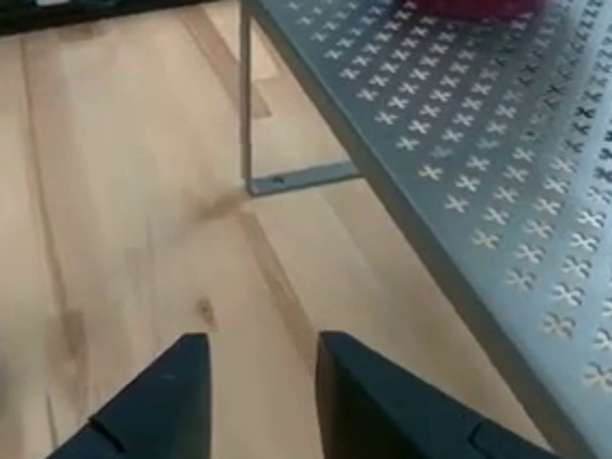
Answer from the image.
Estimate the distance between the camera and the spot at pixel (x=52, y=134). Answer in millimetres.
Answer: 479
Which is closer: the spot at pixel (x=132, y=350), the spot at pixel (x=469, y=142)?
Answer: spot at pixel (x=469, y=142)
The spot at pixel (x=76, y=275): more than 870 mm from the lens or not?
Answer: Nope.
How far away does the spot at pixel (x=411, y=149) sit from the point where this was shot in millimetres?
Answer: 232
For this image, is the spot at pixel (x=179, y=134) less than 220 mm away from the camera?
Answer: Nope.
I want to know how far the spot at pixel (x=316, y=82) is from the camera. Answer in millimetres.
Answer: 267
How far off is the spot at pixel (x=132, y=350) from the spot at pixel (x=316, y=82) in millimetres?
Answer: 161
